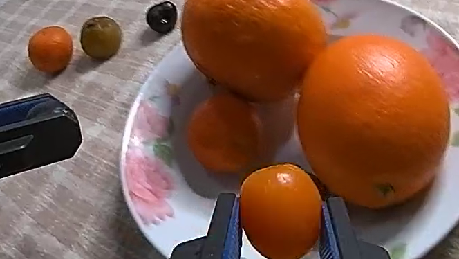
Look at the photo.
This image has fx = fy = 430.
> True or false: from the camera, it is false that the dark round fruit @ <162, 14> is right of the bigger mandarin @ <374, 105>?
true
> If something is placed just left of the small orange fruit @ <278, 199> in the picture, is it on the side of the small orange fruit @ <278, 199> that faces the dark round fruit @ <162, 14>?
yes
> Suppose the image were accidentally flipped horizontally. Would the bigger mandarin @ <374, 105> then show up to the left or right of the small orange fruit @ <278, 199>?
left
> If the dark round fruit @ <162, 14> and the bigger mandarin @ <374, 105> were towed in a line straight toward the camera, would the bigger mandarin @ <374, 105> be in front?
yes
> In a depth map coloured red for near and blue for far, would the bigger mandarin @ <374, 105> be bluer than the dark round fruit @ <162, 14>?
no
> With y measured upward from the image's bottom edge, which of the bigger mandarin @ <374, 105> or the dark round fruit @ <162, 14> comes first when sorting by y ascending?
the bigger mandarin
